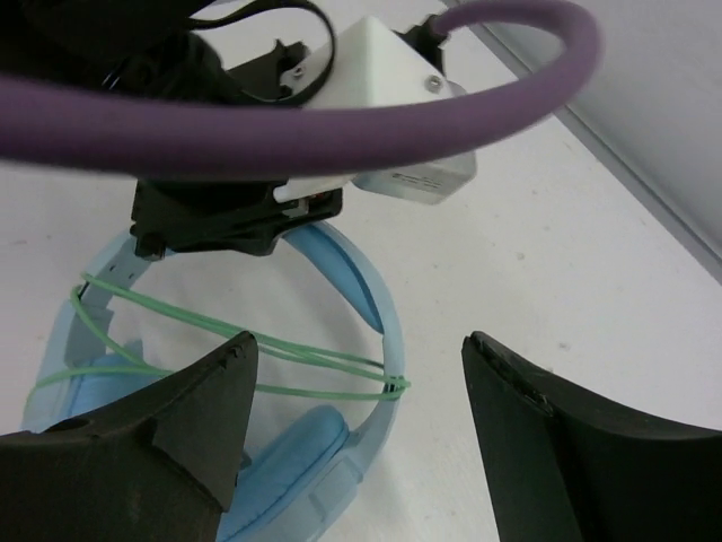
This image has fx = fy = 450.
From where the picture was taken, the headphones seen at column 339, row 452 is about 22.5 cm away.
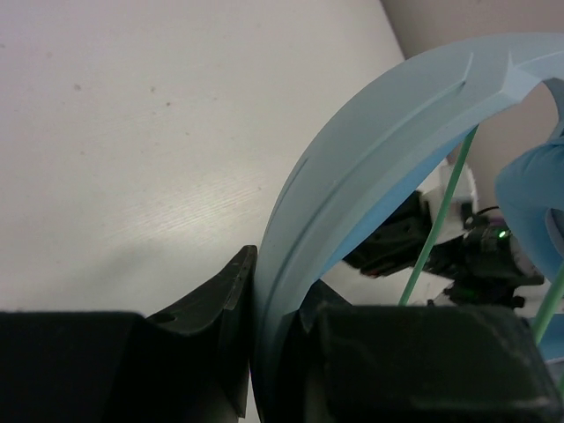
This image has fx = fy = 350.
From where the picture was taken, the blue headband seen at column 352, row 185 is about 7.6 cm away.
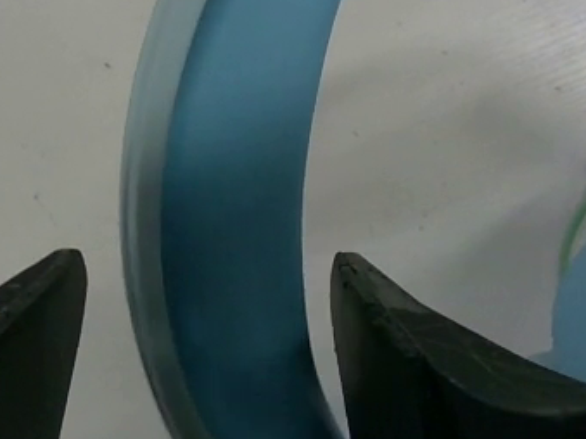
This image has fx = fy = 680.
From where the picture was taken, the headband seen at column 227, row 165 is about 11.0 cm away.
